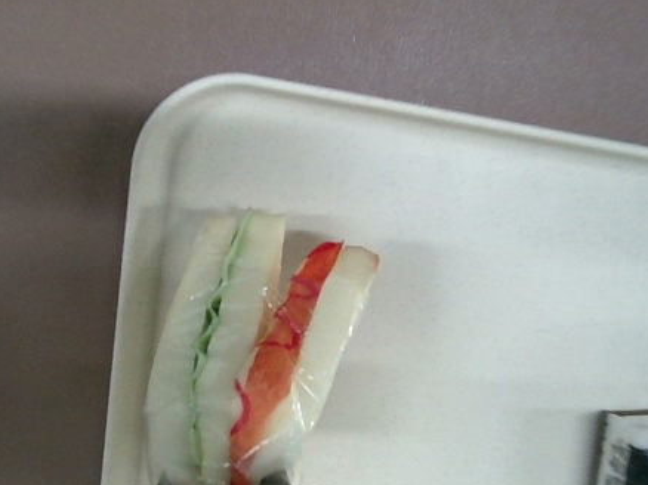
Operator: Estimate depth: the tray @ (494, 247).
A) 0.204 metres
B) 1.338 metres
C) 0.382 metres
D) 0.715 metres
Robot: A)
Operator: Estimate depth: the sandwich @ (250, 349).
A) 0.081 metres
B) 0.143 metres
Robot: B)
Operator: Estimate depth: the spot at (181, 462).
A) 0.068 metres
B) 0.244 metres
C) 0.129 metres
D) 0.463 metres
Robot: C)
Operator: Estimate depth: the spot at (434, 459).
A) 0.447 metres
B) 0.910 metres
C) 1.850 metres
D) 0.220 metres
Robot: D)
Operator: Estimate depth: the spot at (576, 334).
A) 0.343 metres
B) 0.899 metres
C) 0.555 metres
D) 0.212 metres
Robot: D)
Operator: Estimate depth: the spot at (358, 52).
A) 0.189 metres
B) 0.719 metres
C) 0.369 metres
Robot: A)
